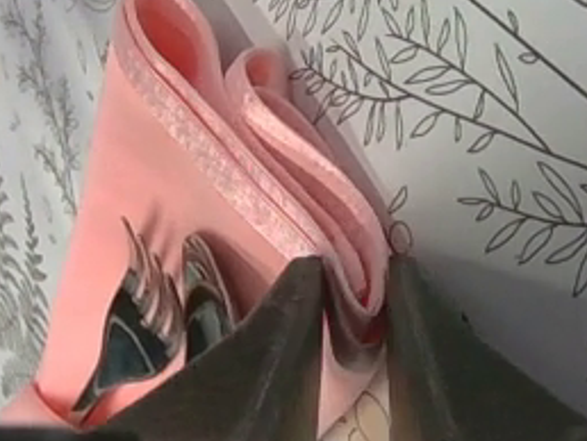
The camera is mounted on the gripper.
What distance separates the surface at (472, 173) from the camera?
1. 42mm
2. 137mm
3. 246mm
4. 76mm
2.
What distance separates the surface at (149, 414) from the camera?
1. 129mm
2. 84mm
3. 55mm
2.
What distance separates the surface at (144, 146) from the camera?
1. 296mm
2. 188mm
2.
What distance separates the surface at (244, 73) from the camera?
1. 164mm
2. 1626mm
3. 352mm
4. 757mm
1.
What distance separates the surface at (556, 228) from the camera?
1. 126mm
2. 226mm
1.
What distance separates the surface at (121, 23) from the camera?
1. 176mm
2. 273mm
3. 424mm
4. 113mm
1.
